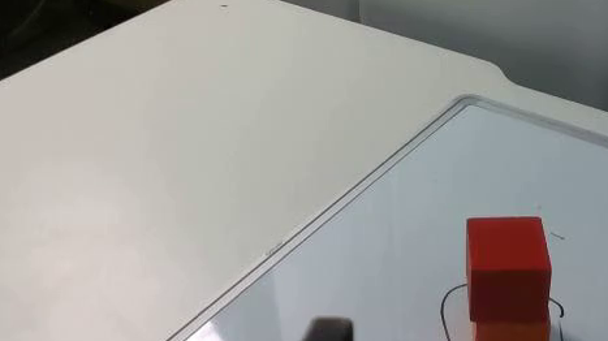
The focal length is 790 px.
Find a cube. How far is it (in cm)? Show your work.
Pixel: (508, 260)
Edges: (509, 218), (509, 322)
Apparent size = 322 - 218 = 104 px
Real size: about 6.8 cm
Depth = focal length * real size / apparent size = 790 * 6.8 / 104 = 51.7 cm
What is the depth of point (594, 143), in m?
0.774
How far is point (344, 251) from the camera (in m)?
0.666
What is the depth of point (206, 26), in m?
1.047
